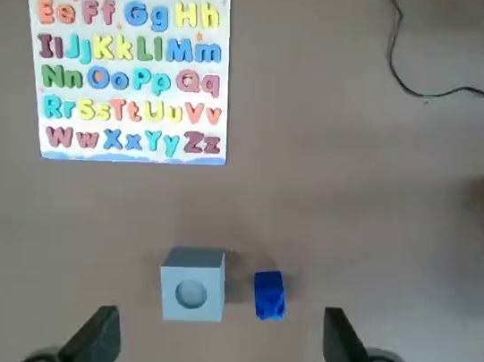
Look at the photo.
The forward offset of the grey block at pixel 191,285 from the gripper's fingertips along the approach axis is 36 cm.
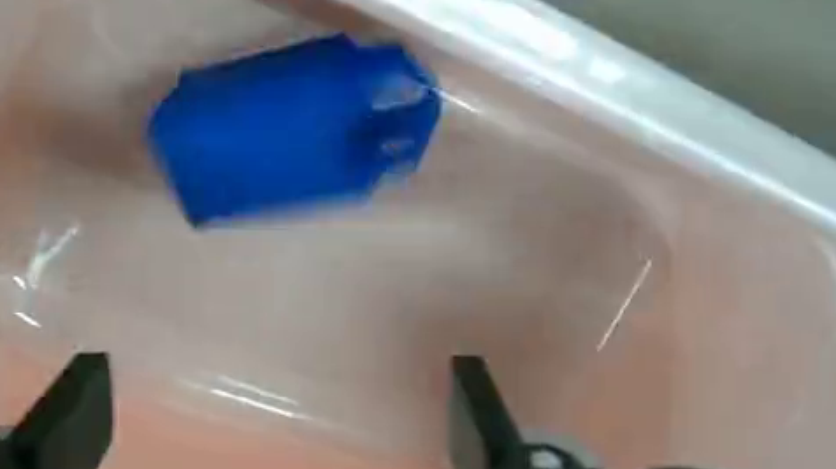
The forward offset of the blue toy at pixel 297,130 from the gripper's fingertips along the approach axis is 10 cm.
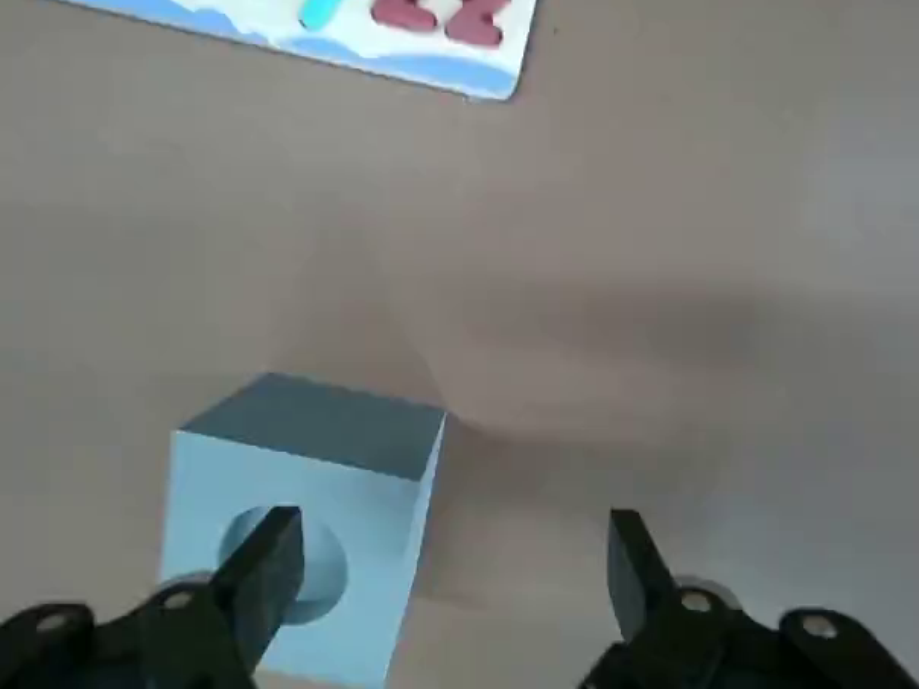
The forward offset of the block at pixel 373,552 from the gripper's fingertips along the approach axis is 5 cm.
